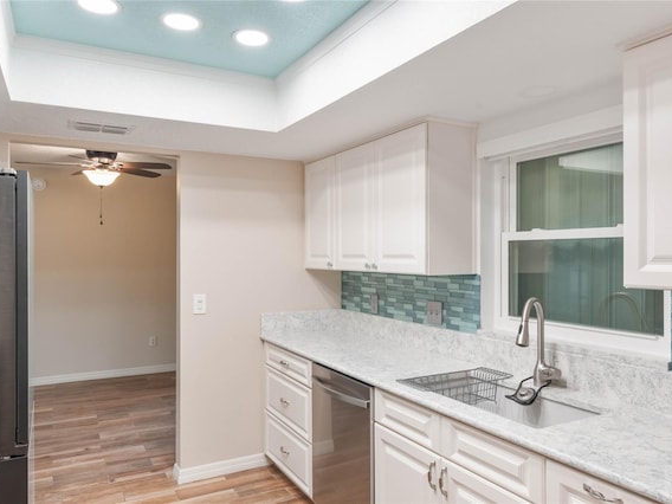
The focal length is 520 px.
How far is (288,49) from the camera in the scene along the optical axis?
2390mm

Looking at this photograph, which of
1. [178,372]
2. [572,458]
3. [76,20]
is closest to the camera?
[572,458]

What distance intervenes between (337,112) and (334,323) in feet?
5.76

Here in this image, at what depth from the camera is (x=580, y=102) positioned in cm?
210

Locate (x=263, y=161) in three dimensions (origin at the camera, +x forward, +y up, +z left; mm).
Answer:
(3558, 620, 498)

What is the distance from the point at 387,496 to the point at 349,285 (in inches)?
67.9

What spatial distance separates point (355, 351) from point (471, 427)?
3.83ft

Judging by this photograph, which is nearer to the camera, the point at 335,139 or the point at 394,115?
the point at 394,115

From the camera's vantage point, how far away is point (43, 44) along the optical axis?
2309mm

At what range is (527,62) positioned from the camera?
5.73 ft

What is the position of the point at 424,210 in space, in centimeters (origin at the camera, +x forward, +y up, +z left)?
(249, 20, -42)

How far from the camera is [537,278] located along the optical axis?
8.11ft

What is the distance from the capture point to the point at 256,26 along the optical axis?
2.15 meters

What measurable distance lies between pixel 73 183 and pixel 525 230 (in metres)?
4.96

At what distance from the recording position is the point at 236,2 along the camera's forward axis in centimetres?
196

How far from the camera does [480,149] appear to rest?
8.50ft

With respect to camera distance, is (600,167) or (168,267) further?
(168,267)

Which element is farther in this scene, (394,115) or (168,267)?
(168,267)

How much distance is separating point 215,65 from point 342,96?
0.81m

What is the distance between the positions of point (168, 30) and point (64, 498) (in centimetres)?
269

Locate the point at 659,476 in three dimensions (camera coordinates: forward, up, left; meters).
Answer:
(1.27, -0.55, -0.80)

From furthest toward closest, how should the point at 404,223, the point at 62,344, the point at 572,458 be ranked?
the point at 62,344 > the point at 404,223 > the point at 572,458

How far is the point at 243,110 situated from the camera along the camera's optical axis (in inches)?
108
